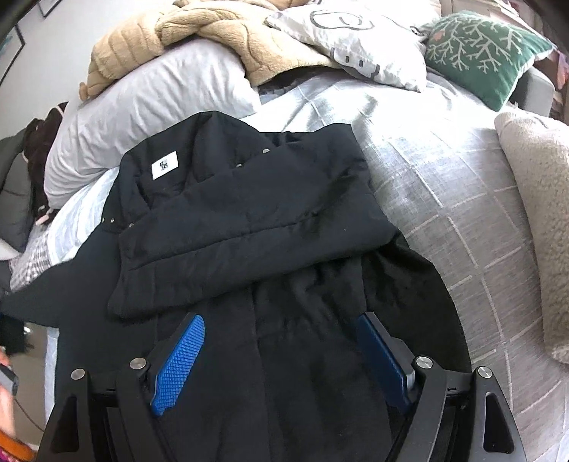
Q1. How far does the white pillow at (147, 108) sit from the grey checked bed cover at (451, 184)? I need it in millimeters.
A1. I'd say 544 mm.

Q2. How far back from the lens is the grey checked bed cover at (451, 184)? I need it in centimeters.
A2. Somewhere near 21.2 cm.

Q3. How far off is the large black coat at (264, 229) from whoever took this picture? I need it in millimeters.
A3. Roughly 237 mm from the viewpoint.

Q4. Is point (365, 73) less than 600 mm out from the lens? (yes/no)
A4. yes

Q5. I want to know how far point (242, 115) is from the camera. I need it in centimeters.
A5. I'd say 40.8 cm.

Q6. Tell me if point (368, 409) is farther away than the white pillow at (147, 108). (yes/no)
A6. no

